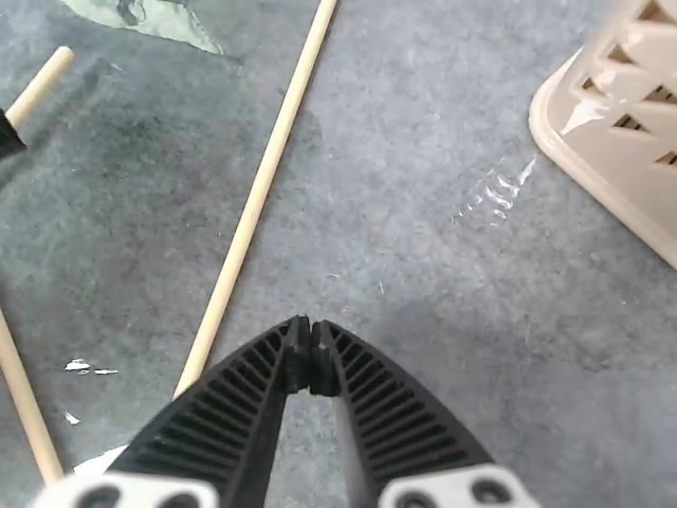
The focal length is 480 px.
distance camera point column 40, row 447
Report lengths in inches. Point column 40, row 447 sits about 6.2 inches away.
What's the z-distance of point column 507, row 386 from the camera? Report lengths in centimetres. Depth: 15.9 centimetres.
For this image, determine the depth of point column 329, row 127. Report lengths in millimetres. Roughly 177 millimetres from the viewpoint.
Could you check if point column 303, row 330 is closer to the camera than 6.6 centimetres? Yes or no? No
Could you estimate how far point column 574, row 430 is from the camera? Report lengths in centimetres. I'd say 15.6 centimetres.
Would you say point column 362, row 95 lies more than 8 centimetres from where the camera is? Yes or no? Yes
